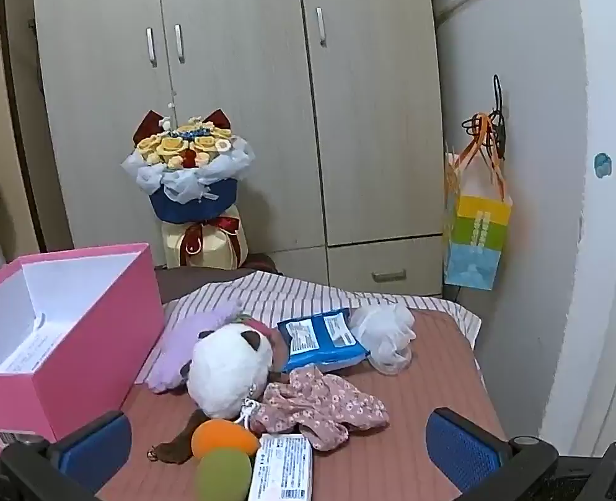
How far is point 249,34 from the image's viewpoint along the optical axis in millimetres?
1091

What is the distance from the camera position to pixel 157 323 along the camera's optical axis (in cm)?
54.0

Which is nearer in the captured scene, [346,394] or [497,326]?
[346,394]

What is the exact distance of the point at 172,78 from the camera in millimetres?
1102

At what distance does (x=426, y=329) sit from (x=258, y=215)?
0.785 meters

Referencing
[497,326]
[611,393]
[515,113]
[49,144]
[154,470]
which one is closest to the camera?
[154,470]

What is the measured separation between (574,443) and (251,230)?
952 mm

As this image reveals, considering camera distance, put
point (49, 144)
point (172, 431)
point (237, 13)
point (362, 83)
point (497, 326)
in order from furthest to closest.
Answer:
point (49, 144), point (362, 83), point (237, 13), point (497, 326), point (172, 431)

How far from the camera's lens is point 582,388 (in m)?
0.713

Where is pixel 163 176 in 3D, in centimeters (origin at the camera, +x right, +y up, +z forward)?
(-28.9, 15.6, 90.2)

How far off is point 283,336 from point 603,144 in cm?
54.7

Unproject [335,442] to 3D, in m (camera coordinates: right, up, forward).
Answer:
(0.023, -0.148, 0.336)

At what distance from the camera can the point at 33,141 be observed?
1.248 m

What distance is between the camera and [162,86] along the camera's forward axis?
3.625 feet

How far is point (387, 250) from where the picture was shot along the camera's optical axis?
4.341ft

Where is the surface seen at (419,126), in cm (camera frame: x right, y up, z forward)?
(30.7, 34.5, 121.6)

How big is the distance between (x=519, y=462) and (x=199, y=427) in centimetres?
30.3

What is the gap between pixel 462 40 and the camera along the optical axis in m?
1.069

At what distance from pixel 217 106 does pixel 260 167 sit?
0.642ft

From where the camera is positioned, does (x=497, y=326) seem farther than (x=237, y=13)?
No

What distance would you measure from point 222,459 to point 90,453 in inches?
9.14

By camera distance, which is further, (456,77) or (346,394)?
(456,77)

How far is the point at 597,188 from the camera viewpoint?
0.603 meters
